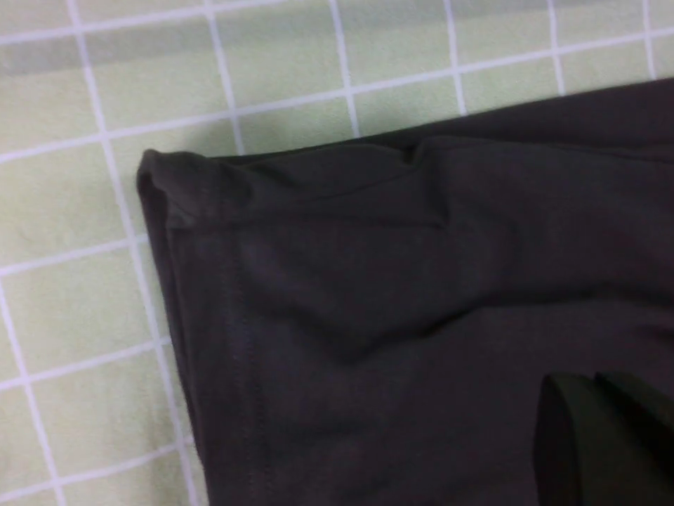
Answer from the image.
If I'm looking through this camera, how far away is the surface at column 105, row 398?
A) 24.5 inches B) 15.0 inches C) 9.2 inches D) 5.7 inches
C
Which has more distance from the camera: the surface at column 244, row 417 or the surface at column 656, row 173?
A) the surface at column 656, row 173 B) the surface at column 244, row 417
A
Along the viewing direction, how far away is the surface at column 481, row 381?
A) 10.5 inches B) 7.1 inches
A
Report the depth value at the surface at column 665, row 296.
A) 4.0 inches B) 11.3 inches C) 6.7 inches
B
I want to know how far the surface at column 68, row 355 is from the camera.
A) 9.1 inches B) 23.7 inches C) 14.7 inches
A
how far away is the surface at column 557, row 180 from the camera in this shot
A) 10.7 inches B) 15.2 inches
A
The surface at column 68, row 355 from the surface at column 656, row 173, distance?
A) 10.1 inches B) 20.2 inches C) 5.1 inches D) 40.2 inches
A
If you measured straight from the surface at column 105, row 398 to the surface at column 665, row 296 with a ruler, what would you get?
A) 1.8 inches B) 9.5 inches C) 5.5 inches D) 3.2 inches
B
